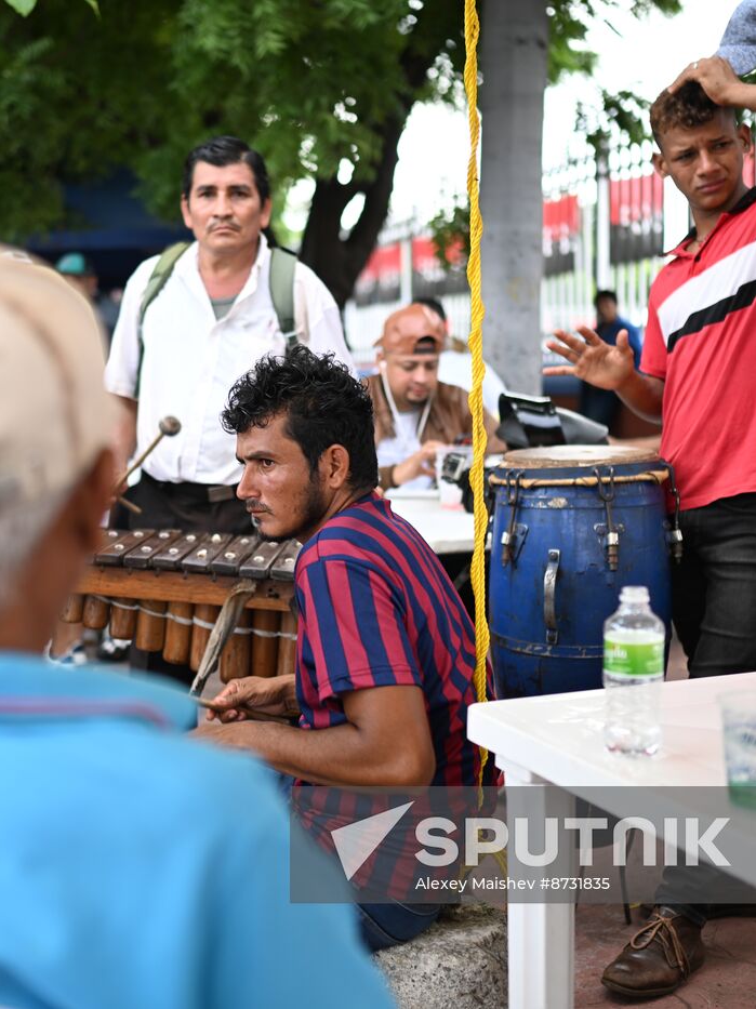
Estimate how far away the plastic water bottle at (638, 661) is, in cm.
212.1
